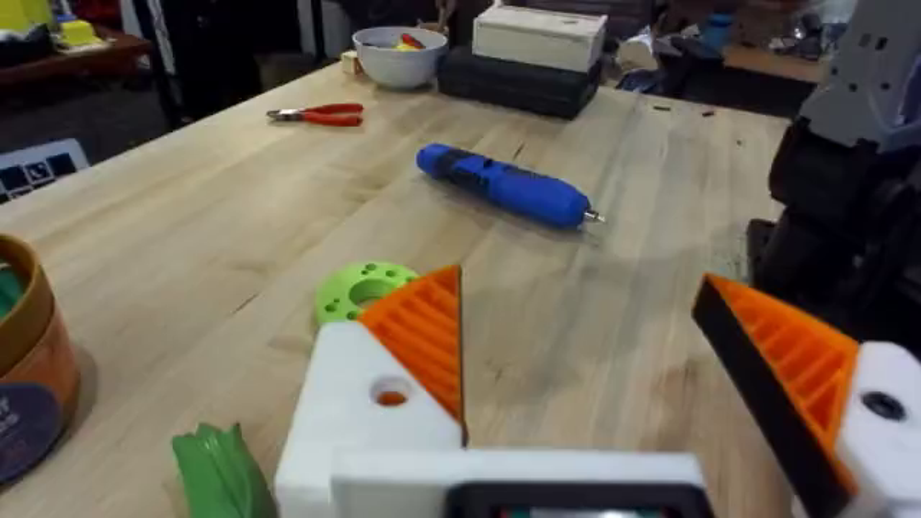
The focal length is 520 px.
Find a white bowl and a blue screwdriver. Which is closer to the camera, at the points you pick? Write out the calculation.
White bowl: at (397, 69), depth: about 81.7 cm
Blue screwdriver: at (536, 194), depth: about 52.2 cm
Comparison: 52.2 < 81.7
Answer: blue screwdriver
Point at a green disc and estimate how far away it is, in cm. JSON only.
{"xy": [363, 281], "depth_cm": 42.3}
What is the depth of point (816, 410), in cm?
15.8
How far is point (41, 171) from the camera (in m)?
1.315
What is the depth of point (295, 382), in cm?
36.3
